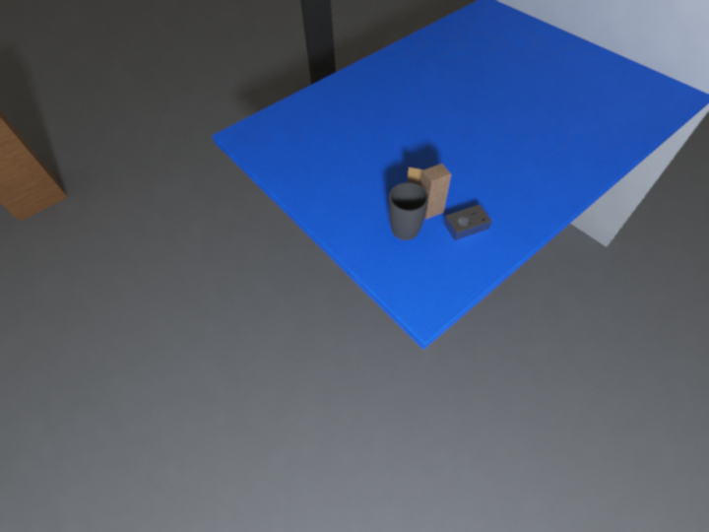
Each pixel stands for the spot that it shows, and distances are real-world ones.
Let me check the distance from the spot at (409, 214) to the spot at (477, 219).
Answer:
183 millimeters
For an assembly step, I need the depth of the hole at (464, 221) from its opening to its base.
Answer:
13 millimeters
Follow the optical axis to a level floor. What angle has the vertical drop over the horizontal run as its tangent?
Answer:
56 deg
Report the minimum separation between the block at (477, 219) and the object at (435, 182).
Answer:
29 millimeters
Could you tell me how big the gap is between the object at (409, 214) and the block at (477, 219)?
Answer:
53 millimeters
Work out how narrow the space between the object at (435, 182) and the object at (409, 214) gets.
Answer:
16 millimeters
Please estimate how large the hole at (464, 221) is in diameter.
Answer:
27 millimeters
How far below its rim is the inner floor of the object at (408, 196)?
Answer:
106 millimeters
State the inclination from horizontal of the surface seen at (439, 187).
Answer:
90 deg
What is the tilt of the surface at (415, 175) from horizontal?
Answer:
90 deg
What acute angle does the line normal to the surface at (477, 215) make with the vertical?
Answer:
0 deg
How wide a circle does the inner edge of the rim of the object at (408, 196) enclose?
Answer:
76 millimeters
